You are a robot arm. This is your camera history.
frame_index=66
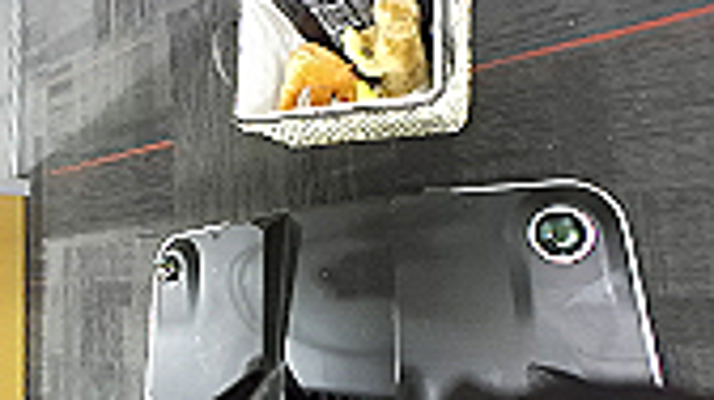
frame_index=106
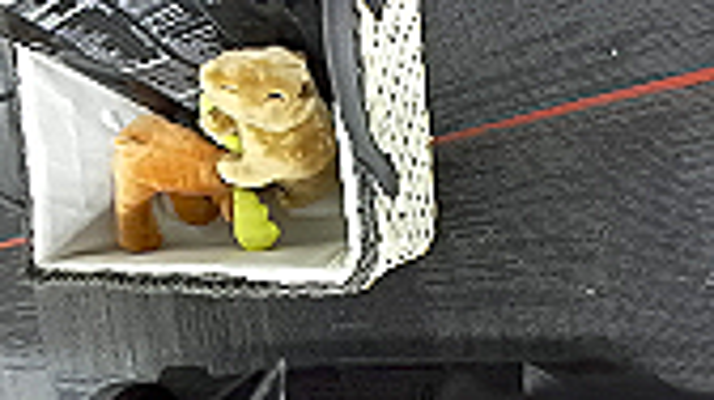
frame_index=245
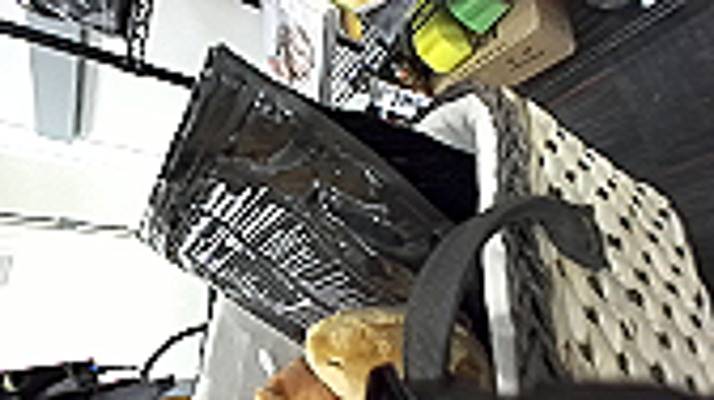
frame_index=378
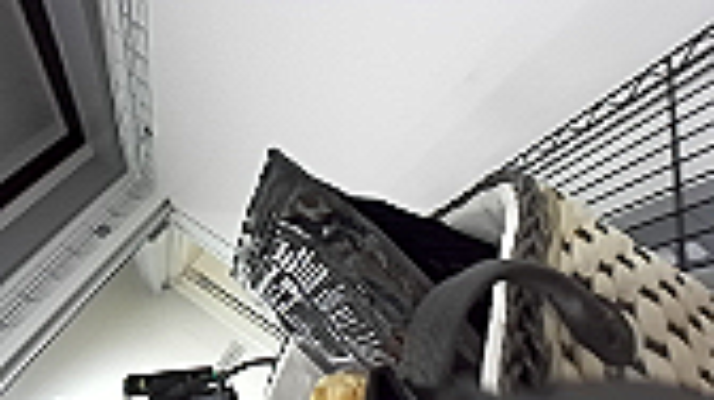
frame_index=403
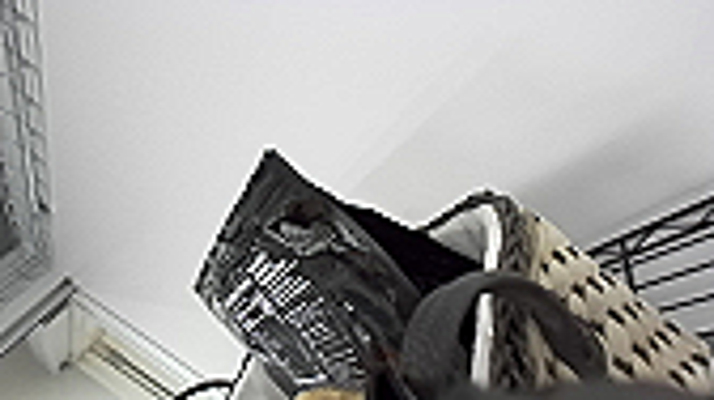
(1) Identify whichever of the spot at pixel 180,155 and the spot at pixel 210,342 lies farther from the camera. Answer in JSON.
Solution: {"answer": "spot at pixel 210,342"}
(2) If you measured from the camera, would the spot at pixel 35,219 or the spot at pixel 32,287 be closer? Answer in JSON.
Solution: {"answer": "spot at pixel 35,219"}
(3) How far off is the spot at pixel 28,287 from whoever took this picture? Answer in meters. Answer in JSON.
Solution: {"answer_m": 1.155}
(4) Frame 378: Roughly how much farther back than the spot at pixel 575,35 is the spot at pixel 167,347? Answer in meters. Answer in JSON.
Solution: {"answer_m": 1.819}
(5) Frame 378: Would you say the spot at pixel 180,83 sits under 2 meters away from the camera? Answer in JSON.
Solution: {"answer": true}
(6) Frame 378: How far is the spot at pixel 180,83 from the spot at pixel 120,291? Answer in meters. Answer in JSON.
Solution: {"answer_m": 1.927}
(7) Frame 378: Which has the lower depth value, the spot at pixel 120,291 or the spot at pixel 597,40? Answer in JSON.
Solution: {"answer": "spot at pixel 597,40"}
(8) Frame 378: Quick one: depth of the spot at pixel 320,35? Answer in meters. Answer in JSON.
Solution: {"answer_m": 0.658}
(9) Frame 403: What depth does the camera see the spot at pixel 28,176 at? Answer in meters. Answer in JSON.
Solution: {"answer_m": 0.873}
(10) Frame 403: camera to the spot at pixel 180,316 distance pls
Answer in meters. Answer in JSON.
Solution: {"answer_m": 1.063}
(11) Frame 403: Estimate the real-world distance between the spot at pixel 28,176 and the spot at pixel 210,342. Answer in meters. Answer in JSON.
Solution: {"answer_m": 0.628}
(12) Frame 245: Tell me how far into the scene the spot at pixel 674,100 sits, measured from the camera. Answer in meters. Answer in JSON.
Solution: {"answer_m": 0.414}
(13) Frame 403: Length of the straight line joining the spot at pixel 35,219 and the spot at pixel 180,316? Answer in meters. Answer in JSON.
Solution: {"answer_m": 0.470}
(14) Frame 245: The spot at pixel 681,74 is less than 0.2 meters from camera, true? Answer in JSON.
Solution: {"answer": false}
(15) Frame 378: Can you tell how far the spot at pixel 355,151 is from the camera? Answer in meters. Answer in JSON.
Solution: {"answer_m": 0.822}
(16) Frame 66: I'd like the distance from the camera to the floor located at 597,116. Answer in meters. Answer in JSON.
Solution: {"answer_m": 0.584}
